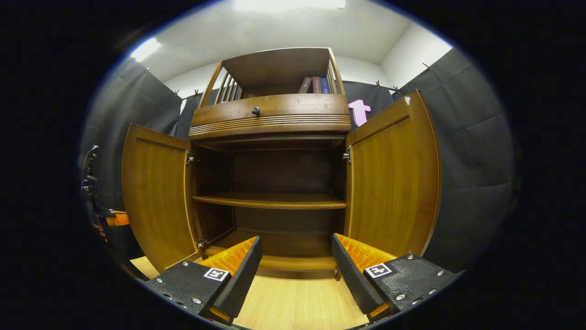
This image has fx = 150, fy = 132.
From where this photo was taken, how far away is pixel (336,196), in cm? 58.5 cm
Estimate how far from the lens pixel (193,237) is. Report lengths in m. 0.421 m
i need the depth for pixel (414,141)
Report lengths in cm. 14.6 cm
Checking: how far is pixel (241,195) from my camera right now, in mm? 567 mm
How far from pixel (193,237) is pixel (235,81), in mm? 1019 mm
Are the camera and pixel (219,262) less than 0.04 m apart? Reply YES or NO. NO
